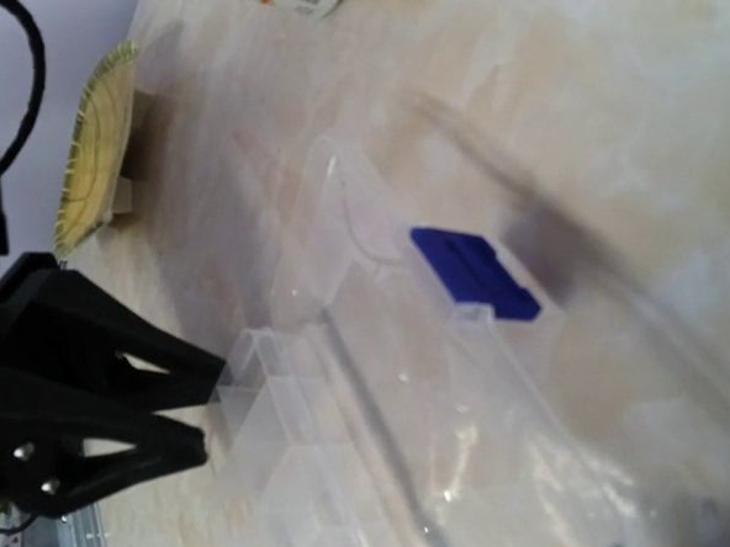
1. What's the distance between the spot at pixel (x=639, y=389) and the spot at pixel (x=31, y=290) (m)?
I get 0.212 metres.
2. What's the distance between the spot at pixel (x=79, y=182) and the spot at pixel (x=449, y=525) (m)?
I get 0.518 metres.
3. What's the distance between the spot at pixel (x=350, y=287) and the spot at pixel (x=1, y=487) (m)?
I get 0.150 metres.
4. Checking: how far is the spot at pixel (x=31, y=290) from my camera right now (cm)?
Its depth is about 22.3 centimetres.
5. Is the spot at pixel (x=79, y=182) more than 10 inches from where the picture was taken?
yep
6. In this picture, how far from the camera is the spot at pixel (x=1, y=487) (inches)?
It's 8.1 inches away.
